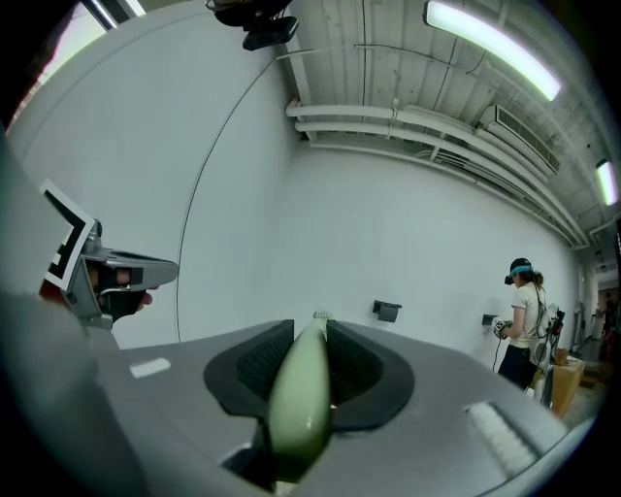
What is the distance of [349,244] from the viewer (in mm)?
1160

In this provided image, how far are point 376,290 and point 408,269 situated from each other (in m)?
0.31

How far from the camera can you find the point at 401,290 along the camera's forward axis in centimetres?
99.4

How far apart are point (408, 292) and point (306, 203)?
1.16 metres

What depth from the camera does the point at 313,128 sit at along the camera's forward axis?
121.0 cm

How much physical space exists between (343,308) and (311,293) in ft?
0.87

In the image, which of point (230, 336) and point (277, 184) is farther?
point (277, 184)

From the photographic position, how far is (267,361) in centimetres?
7.4

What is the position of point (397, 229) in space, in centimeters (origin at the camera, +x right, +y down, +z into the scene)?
(73.1, -15.8, 112.6)

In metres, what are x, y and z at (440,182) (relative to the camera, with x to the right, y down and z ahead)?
(1.368, -0.701, 1.173)

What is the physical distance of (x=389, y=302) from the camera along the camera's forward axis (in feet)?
3.24

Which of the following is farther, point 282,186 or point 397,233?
point 282,186

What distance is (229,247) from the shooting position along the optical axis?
89.9 centimetres

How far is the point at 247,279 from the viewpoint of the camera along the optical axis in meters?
1.17

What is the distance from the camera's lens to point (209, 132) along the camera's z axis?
1.745 ft

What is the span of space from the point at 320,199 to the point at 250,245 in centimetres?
74.0

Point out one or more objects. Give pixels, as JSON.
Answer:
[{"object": "person", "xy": [523, 311]}, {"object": "handle", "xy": [296, 408]}]
